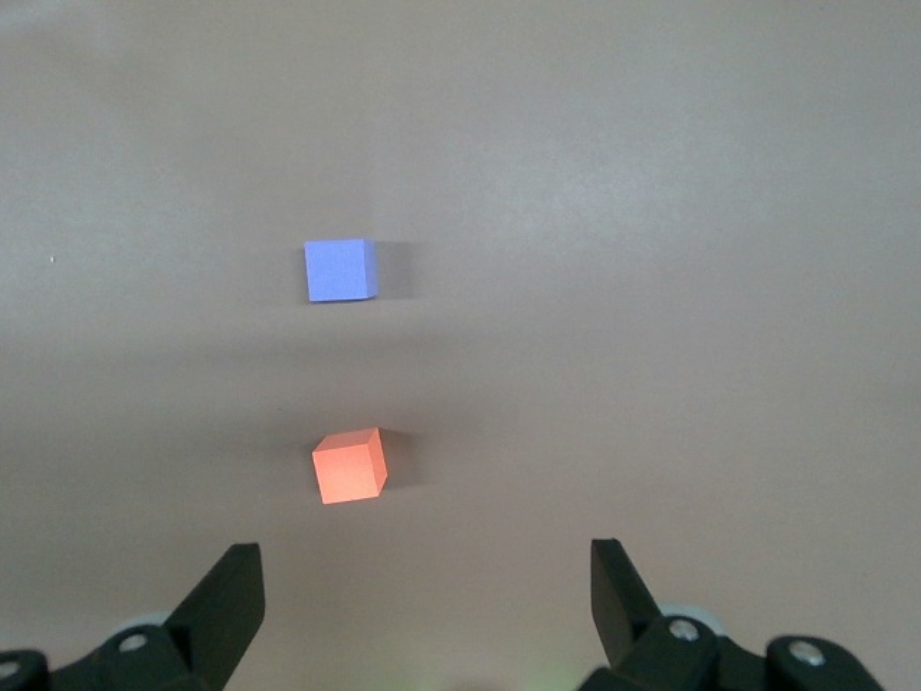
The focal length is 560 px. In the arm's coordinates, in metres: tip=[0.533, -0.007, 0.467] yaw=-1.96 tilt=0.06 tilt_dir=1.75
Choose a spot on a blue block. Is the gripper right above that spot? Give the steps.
Blue block: pixel (340, 265)
Going straight down, the gripper lands at: (472, 338)
Gap right in the picture: about -0.131 m
Gap up in the picture: about 0.082 m
Picture right, in the arm's axes = (cos(yaw), sin(yaw)) = (cos(-1.96), sin(-1.96)) = (-0.379, -0.925)
Picture up, in the arm's axes = (-sin(yaw), cos(yaw)) = (0.925, -0.379)
Move = gap right * picture right + gap up * picture up = -0.131 * (-0.379, -0.925) + 0.082 * (0.925, -0.379) = (0.125, 0.090) m
Target = tip + move = (0.533, -0.007) + (0.125, 0.090) = (0.658, 0.083) m
Distance to move = sqrt(0.125^2 + 0.090^2) = 0.154 m
Lined up (within 0.02 m)? 0.154 >= 0.02, so no
